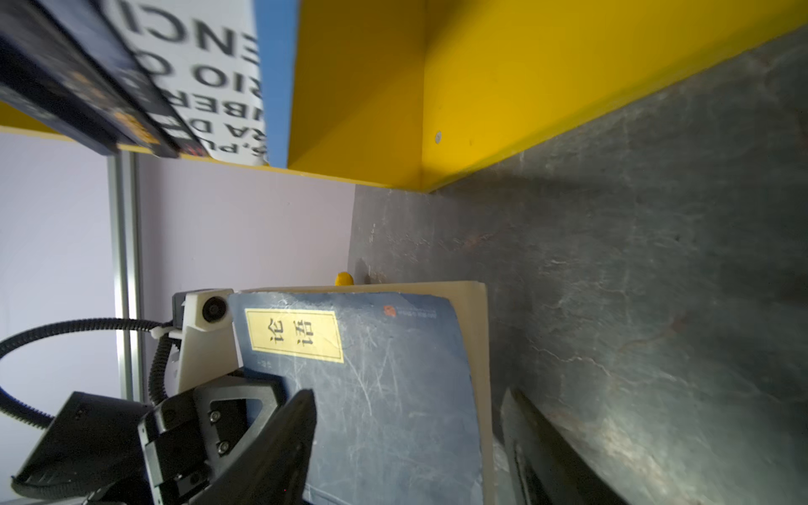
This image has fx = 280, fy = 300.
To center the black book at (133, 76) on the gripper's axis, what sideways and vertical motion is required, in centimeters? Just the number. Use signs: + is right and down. [-10.7, -9.2]
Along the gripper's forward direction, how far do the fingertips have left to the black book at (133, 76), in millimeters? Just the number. 67
